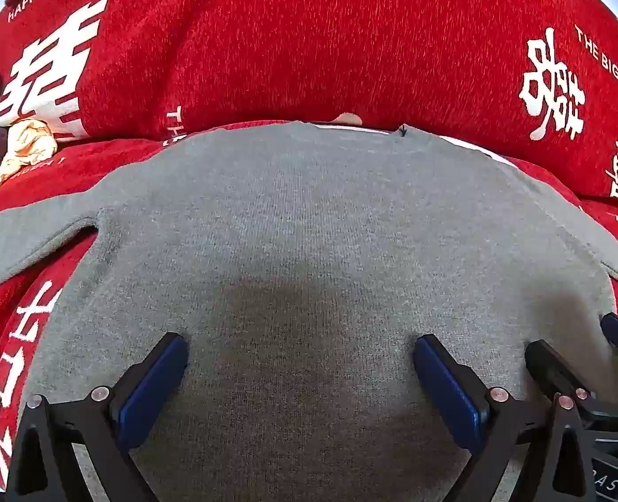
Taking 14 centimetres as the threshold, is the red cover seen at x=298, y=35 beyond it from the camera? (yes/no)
Yes.

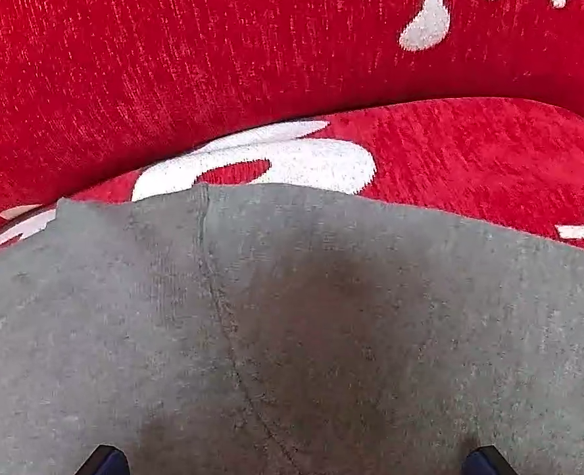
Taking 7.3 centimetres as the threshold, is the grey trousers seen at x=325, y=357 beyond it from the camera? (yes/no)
Yes.

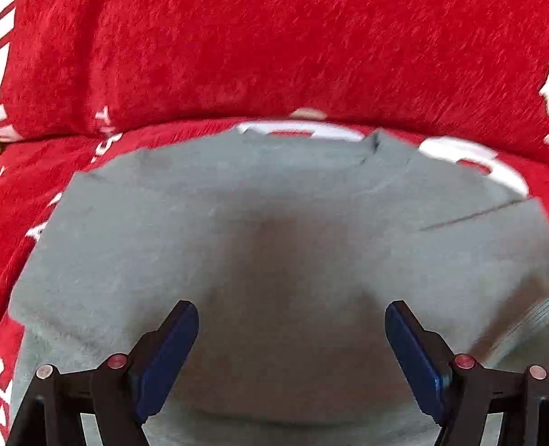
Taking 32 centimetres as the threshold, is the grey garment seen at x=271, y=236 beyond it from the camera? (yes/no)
No.

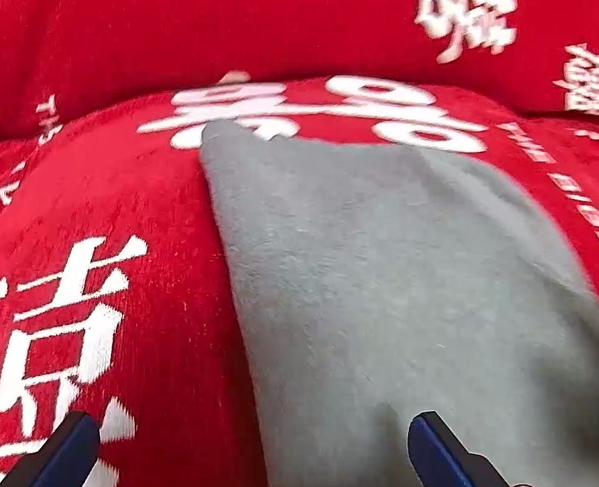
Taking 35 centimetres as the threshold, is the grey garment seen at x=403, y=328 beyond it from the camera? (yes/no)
No.

